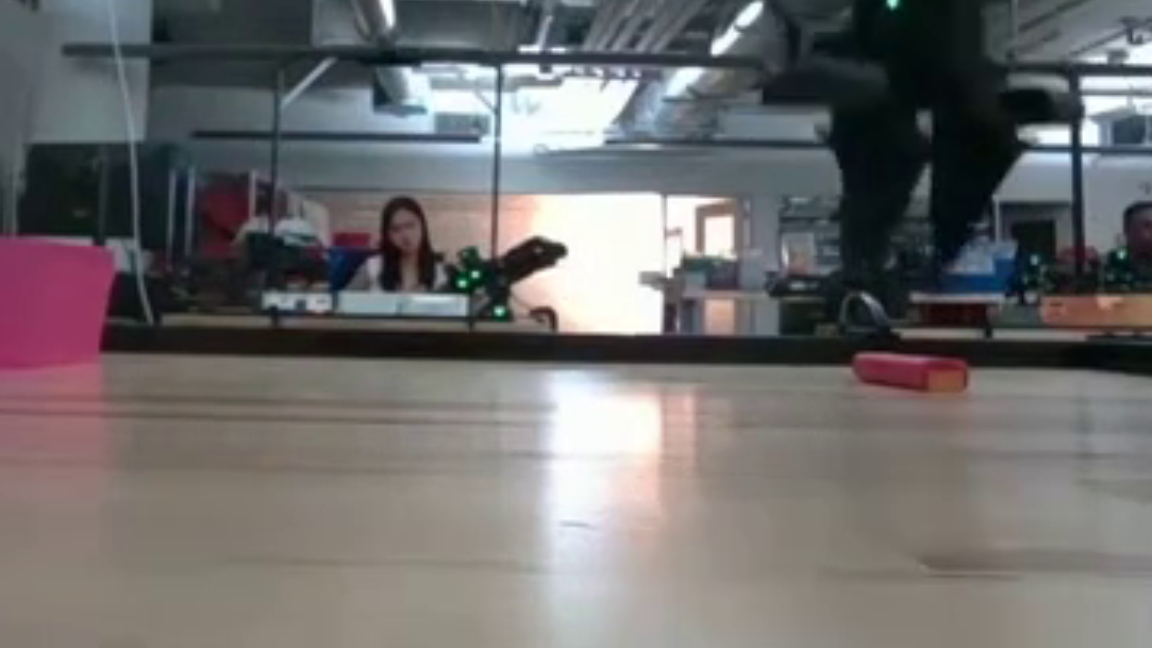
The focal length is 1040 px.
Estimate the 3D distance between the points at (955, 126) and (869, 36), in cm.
7.1
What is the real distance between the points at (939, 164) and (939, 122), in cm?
2.4
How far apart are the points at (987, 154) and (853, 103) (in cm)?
10.6
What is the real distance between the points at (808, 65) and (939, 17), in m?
0.08
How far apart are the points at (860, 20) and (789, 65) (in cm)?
8.0
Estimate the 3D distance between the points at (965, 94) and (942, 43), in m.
0.05
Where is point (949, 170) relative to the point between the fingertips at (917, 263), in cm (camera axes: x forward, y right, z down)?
1.0, 2.1, -4.8
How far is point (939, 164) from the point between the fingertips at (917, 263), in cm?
5.8
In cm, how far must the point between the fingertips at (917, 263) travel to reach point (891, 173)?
5.9
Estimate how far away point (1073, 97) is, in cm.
54.2
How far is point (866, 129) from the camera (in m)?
0.50
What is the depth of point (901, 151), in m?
0.50
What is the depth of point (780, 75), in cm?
50.2
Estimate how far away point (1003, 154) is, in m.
0.53
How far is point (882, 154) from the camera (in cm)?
52.2
